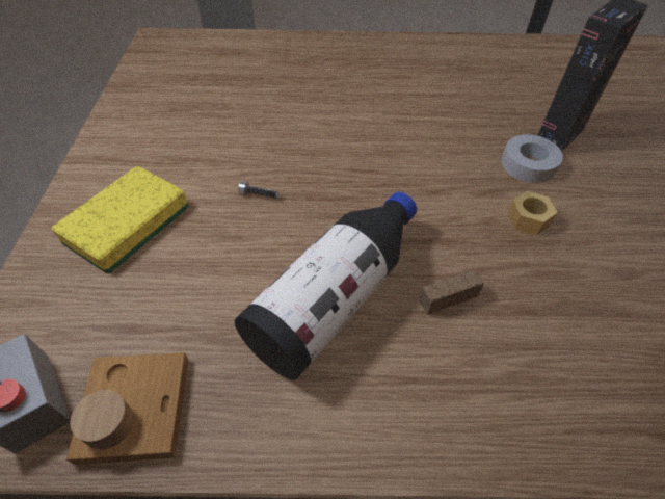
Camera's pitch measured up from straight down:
39°
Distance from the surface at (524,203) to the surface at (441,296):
163 millimetres
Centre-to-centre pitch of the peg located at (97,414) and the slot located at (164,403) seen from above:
41 millimetres
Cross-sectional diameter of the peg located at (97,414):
36 millimetres
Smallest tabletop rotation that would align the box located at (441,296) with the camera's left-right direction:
22°
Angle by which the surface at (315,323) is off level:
48°
